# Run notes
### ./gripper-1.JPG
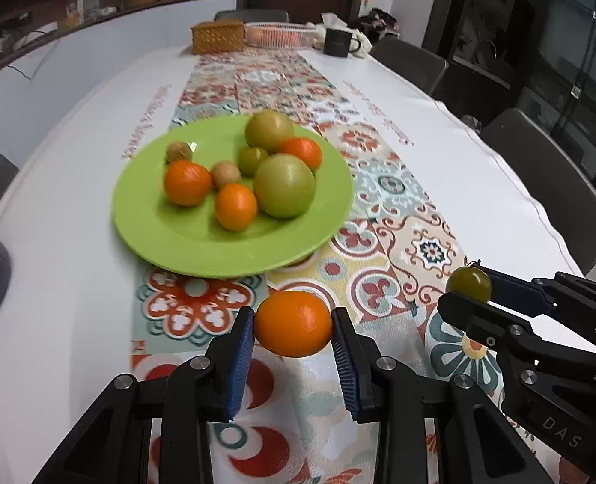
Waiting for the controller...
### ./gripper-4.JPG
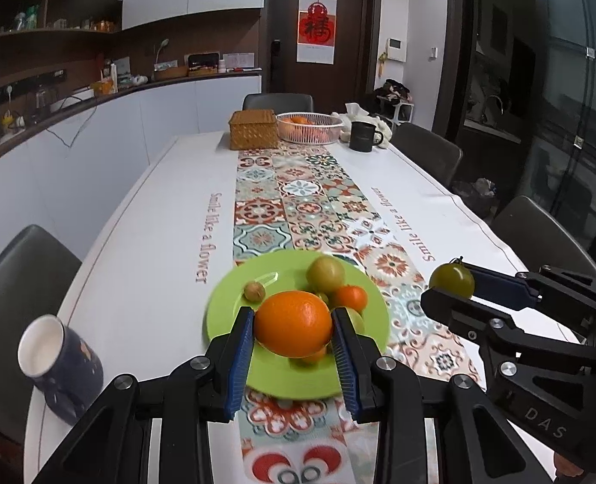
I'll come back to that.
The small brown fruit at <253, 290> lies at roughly 31.3cm from the camera.
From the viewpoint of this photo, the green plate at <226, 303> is 30.7cm away.
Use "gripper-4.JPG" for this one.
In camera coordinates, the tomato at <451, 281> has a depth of 12.2cm.
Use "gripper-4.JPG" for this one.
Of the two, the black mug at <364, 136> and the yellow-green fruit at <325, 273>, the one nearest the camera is the yellow-green fruit.
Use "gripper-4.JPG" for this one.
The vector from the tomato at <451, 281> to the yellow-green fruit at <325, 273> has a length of 20.1cm.
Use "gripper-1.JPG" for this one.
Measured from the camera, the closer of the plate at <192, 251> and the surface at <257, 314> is the surface at <257, 314>.
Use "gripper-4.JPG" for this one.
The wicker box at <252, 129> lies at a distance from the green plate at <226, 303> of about 63.6cm.
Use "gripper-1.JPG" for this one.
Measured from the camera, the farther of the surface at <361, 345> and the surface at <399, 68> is the surface at <399, 68>.
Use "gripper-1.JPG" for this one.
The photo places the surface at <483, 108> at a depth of 169.3cm.
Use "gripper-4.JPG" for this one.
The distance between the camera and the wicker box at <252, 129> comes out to 77.1cm.
